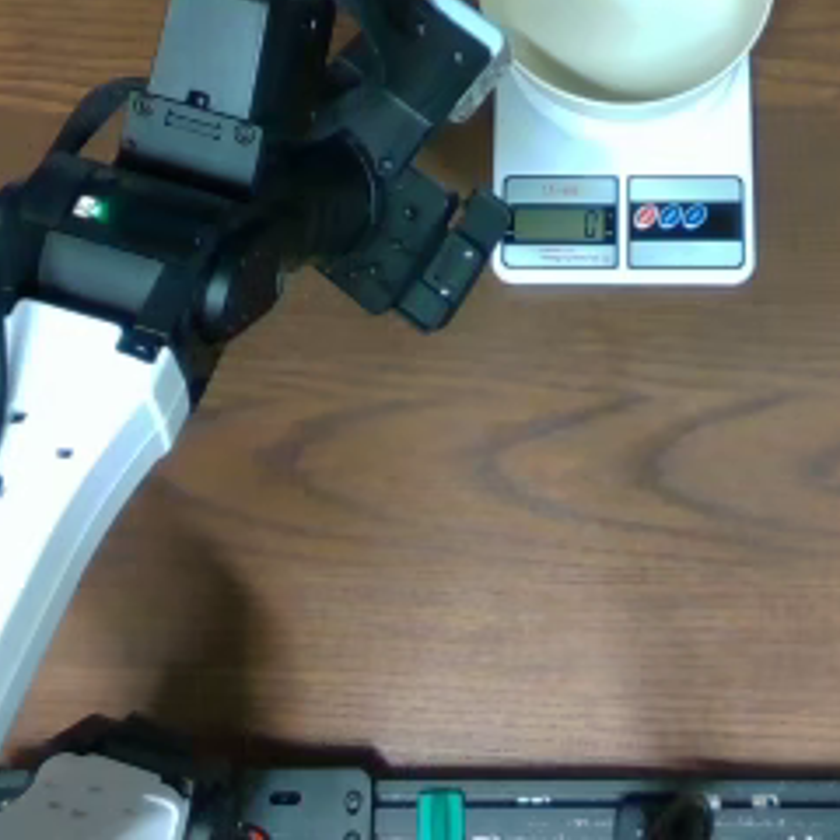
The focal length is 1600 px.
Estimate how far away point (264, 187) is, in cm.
58.7
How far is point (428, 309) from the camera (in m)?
0.689
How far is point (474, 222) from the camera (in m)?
0.682
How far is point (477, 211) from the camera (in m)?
0.681
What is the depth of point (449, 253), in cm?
68.2
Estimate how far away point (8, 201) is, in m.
0.525
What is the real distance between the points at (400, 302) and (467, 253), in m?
0.040
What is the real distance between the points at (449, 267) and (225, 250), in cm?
17.6
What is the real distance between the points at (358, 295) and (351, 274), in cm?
0.9
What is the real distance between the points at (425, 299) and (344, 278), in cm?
3.6
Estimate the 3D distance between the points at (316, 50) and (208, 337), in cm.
11.5
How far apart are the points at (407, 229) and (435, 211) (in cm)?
1.5
